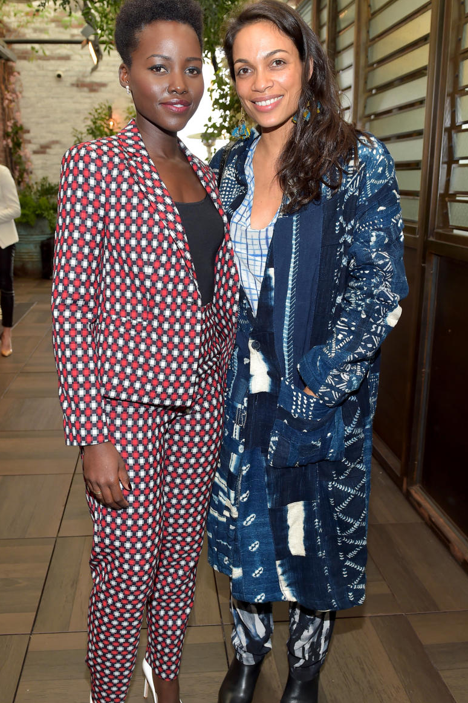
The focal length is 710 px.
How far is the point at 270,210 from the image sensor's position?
1513 mm

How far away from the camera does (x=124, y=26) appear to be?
52.3 inches

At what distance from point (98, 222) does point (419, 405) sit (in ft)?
6.40

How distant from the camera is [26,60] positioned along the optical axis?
10118 mm

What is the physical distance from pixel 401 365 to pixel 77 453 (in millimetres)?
1604

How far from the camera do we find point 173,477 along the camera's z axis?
1502 millimetres

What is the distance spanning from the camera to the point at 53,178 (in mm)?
10392

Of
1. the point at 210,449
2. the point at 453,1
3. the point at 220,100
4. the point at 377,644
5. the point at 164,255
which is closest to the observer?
the point at 164,255

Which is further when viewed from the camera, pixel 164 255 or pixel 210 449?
pixel 210 449

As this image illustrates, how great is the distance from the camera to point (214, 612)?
2.26 m

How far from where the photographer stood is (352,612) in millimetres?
2252

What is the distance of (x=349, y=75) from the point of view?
13.1 ft

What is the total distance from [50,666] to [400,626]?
3.46ft

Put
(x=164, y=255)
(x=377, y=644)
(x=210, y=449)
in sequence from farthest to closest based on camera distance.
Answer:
1. (x=377, y=644)
2. (x=210, y=449)
3. (x=164, y=255)

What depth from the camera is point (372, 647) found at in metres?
2.08

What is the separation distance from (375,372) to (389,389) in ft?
5.79

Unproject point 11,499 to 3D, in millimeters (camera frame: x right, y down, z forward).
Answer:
(-953, 634, 2997)

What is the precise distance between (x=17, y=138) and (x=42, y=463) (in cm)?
779

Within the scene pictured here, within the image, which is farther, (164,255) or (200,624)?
(200,624)

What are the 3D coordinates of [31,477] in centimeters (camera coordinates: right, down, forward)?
(-93, 58, 322)

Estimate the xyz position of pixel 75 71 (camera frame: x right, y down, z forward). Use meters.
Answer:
(-2.26, -3.98, 10.16)

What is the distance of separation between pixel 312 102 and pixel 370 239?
1.02 ft

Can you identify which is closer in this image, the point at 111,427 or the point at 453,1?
the point at 111,427
